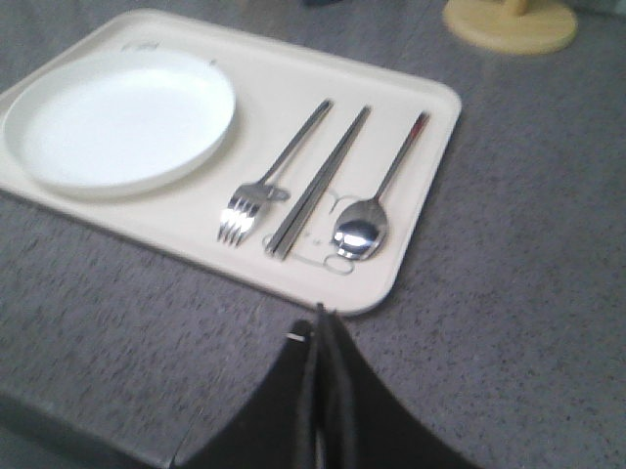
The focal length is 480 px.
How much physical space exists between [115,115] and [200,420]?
0.935 feet

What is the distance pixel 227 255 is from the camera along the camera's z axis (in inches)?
12.98

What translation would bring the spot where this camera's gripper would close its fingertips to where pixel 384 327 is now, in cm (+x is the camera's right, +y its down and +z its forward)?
(4.3, 3.3, 18.1)

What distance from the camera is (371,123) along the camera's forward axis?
0.434 m

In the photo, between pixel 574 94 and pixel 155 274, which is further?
pixel 574 94

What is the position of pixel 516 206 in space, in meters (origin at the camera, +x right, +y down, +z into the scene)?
(0.158, -0.013, 0.369)

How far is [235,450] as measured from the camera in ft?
0.213

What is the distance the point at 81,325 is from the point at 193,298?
0.067m

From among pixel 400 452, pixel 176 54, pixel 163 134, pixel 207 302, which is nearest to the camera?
pixel 400 452

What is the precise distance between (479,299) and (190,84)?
31.9 cm

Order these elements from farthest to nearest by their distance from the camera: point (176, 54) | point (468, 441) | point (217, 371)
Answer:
point (176, 54)
point (217, 371)
point (468, 441)

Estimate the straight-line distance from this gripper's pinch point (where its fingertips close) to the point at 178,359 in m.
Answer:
0.189

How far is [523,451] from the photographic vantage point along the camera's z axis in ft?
0.821

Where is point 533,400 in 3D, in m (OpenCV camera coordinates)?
(0.124, 0.098, 0.269)

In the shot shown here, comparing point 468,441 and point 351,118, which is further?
point 351,118

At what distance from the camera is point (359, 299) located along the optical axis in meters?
0.308

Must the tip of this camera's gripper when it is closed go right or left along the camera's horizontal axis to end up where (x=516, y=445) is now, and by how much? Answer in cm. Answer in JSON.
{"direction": "right", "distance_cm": 10.5}

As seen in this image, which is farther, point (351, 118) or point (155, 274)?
point (351, 118)

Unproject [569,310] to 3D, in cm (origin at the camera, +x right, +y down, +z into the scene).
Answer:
(16.5, 5.5, 30.8)

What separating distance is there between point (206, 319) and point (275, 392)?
0.228m

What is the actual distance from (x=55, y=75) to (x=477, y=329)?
41.4 centimetres

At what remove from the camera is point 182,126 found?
419mm

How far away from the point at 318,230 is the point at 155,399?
6.02 inches

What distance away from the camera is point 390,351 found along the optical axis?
11.29 inches

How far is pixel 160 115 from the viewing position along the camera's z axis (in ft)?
1.406

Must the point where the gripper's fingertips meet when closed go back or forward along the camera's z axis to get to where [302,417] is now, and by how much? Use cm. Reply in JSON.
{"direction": "back", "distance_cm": 4.3}

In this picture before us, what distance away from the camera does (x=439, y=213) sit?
1.192ft
